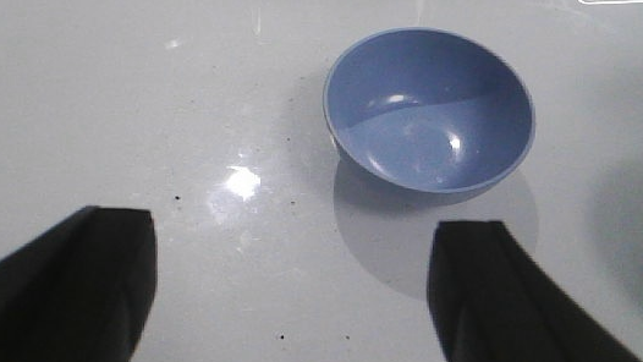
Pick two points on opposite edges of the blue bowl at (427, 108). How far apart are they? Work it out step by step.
Actual size: about 13.2 cm
Opposite edges: (327, 85), (532, 137)
Apparent size = sqrt((532 - 327)^2 + (137 - 85)^2) = 211 px
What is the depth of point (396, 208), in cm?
40.4
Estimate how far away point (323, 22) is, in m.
0.511
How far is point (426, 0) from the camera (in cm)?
52.7
